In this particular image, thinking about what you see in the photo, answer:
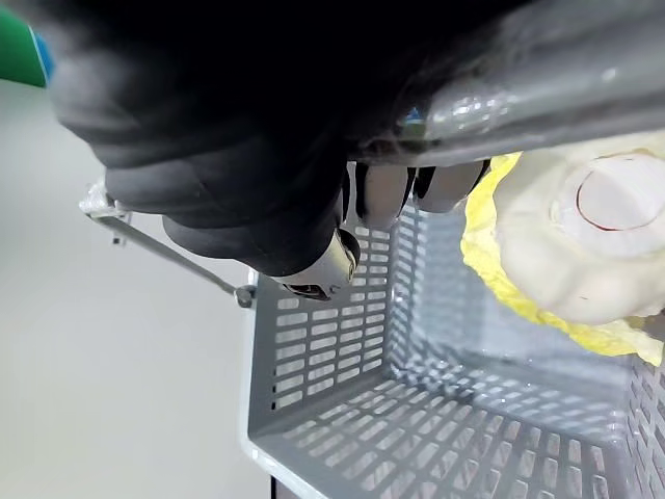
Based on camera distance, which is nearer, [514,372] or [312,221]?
[312,221]

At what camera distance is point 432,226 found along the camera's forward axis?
39.1cm

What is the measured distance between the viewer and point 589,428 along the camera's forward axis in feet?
0.881

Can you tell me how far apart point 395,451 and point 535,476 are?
10.0 cm

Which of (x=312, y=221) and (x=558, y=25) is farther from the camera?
(x=312, y=221)

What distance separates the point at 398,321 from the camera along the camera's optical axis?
1.311 feet

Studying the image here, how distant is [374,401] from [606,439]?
0.643 feet

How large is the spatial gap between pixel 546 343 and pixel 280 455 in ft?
0.865

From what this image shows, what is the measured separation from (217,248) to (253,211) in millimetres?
16

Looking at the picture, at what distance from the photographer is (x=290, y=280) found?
0.092 meters

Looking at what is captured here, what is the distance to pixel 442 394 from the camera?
34.1 cm

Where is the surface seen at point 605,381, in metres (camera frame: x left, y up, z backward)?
(-0.243, -0.104, -0.268)

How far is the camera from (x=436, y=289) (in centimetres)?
37.6

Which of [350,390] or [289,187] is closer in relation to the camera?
[289,187]

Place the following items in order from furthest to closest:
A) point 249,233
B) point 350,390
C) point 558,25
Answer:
point 350,390 → point 249,233 → point 558,25

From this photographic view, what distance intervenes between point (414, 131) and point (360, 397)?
1.053ft

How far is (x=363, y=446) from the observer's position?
0.261m

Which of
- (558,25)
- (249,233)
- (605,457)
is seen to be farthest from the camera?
(605,457)

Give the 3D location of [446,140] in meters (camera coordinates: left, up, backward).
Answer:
(-0.023, 0.023, -0.060)

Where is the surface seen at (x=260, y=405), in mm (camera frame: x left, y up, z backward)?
(54, -126, -273)

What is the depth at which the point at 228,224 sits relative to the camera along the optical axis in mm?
66

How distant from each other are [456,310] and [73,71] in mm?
377

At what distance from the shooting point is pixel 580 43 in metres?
0.044
